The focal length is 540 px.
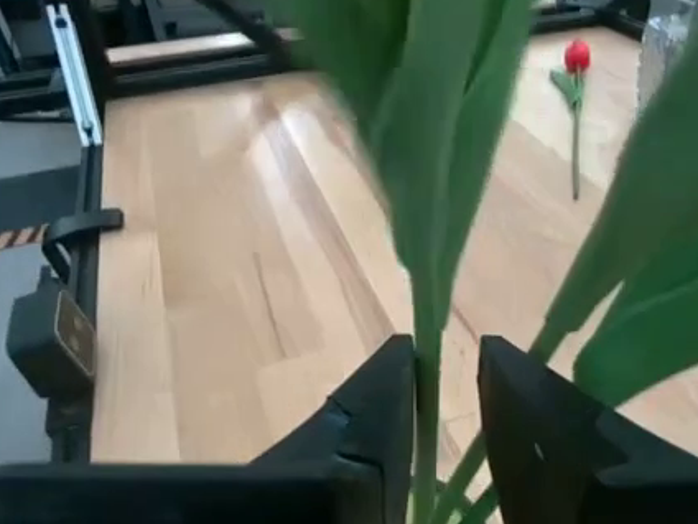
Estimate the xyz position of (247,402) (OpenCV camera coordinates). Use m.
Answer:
(-0.059, 0.083, 0.319)

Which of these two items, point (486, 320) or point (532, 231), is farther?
point (532, 231)

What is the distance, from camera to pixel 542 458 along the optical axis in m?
0.07

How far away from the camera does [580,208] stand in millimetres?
442

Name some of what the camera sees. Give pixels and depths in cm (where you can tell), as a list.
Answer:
- thin stem (423, 373)
- loose red tulip (578, 56): 64.8 cm

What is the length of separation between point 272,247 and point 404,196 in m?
0.34

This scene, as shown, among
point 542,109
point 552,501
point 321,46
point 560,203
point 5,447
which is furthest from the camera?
point 5,447

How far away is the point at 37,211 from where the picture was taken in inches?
78.07

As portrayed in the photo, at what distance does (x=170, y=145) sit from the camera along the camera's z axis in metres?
0.57

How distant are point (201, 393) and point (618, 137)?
0.47 m

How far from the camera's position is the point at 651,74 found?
0.54 m

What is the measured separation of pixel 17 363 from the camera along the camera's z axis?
0.980 feet

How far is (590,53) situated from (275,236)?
54.9 centimetres

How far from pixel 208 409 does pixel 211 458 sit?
0.03m

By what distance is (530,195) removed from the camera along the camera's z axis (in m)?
0.46

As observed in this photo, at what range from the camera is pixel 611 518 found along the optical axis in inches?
2.04

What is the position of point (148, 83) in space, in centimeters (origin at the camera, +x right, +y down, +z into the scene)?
(-23.9, -21.6, 66.6)

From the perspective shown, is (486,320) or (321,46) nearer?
(321,46)
